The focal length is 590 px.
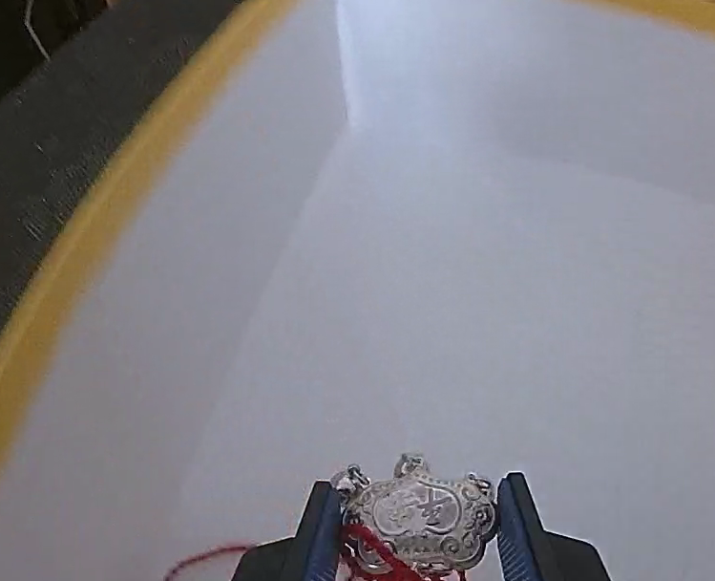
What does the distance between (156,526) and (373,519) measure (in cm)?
9.6

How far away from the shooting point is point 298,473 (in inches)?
7.59

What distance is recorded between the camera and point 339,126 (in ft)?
0.88

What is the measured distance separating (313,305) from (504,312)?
0.247ft

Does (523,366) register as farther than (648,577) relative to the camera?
Yes

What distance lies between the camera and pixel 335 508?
0.12m

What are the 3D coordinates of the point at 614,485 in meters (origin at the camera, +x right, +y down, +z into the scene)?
(0.089, 0.067, 0.182)

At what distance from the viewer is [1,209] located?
0.940 ft

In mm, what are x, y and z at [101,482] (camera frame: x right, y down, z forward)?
(-69, 49, 140)

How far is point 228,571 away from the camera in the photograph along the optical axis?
6.84 inches

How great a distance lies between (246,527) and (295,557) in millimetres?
95

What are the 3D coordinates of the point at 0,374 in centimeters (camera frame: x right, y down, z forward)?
(-7.2, 1.5, 10.1)

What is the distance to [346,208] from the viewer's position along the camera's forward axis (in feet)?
0.85

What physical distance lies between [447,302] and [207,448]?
0.352 feet

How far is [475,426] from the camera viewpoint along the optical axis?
19.9 centimetres

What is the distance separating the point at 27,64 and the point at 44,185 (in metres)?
0.71

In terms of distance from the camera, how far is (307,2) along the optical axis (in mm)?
203

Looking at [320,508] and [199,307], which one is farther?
[199,307]

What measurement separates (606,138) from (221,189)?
17.3 cm

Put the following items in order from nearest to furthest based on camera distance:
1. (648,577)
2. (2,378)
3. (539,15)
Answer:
(2,378), (648,577), (539,15)

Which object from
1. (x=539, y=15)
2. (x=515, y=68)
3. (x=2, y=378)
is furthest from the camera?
(x=515, y=68)

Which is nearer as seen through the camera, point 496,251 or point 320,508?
point 320,508

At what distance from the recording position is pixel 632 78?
214mm
